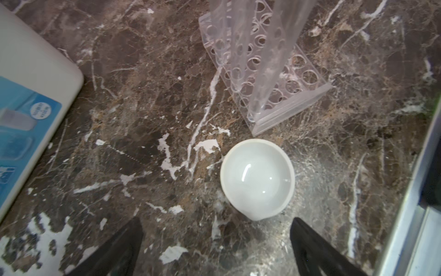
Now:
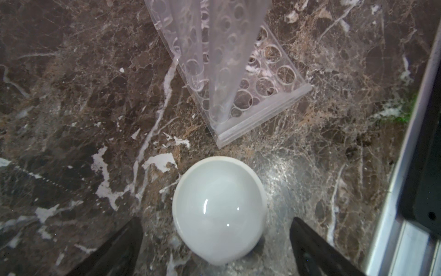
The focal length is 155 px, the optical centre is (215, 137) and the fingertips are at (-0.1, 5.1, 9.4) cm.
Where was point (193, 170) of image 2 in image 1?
[235, 149]
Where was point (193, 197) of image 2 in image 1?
[235, 170]
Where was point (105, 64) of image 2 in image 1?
[168, 74]
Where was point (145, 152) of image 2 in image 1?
[196, 138]
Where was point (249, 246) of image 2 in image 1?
[279, 212]
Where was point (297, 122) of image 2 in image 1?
[320, 116]
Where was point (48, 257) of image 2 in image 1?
[128, 210]
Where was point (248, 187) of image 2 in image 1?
[279, 165]
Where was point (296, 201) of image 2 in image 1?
[320, 182]
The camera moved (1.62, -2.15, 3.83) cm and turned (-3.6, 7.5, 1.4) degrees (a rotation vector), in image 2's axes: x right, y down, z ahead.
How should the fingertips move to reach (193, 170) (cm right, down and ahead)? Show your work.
Same point in image 1: (235, 149)
Lens distortion: small
Corrected for the turn = (235, 149) rotated by (3.6, -7.5, -1.4) degrees = (215, 139)
Shift in y = 139 - 170 = -31 px
Pixels from centre = 139 - 137 = 2 px
Depth = (focal length × move down - pixels from centre × move ahead) / shift = (155 × (-2.15) - 2 × 3.83) / (-31) = (-333.25 - 7.66) / (-31) = -340.91 / (-31) = 11.0 cm
Right of the camera ≈ -1.5 cm
Down from the camera ≈ 2.2 cm
Offset = (right, down, depth) - fingertips = (-1.5, 2.2, 11.0) - (-0.1, 5.1, 9.4) = (-1.4, -2.9, 1.6) cm
Between the fingers? no
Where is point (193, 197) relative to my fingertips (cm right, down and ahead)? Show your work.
Same point in image 1: (235, 170)
Lens distortion: small
Corrected for the turn = (235, 170) rotated by (3.6, -7.5, -1.4) degrees = (215, 159)
Shift in y = 159 - 197 = -38 px
Pixels from centre = 159 - 137 = 22 px
Depth = (focal length × move down - pixels from centre × move ahead) / shift = (155 × (-2.15) - 22 × 3.83) / (-38) = (-333.25 - 84.26) / (-38) = -417.51 / (-38) = 11.0 cm
Right of the camera ≈ -1.5 cm
Down from the camera ≈ 4.0 cm
Offset = (right, down, depth) - fingertips = (-1.5, 4.0, 11.0) - (-0.1, 5.1, 9.4) = (-1.4, -1.1, 1.6) cm
Between the fingers? no
